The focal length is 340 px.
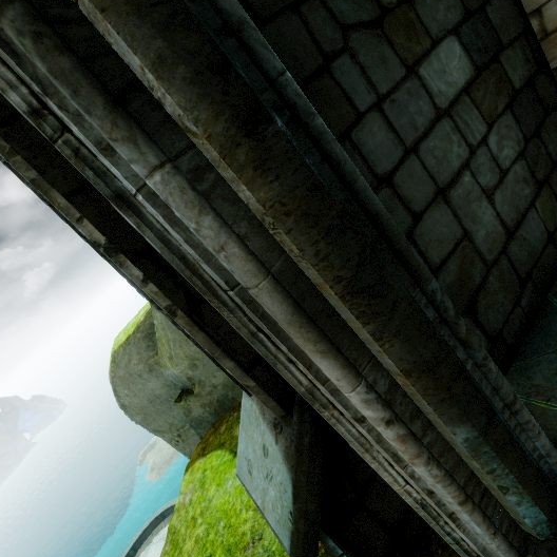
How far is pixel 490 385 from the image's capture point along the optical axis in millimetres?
1499

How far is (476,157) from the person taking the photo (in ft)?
8.03

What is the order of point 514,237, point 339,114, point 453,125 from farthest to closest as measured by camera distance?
point 514,237 → point 453,125 → point 339,114

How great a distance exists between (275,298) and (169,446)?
77.9 metres

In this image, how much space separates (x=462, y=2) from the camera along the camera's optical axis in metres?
2.44

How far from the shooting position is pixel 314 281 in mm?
1114

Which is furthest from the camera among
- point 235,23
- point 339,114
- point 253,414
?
point 253,414

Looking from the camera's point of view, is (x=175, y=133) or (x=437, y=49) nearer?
(x=175, y=133)

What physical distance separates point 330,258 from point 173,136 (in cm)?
57

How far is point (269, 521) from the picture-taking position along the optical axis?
183cm

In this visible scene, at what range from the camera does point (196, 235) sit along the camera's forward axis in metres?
0.97

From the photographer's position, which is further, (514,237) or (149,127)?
(514,237)

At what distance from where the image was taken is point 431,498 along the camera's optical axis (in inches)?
58.2

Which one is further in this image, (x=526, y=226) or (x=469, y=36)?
(x=526, y=226)

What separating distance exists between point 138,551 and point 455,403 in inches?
1754

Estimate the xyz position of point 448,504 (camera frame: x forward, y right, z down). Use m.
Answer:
(1.37, 0.68, 0.91)

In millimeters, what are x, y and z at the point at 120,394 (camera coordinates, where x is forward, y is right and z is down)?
(5149, -2398, 1746)

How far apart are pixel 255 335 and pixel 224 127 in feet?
2.29

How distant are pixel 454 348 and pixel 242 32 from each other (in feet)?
4.55

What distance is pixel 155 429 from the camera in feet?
17.7

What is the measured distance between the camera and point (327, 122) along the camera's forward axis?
189 centimetres

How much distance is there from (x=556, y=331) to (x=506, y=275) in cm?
53

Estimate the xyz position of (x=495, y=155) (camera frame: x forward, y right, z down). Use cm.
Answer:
(256, 165, -94)
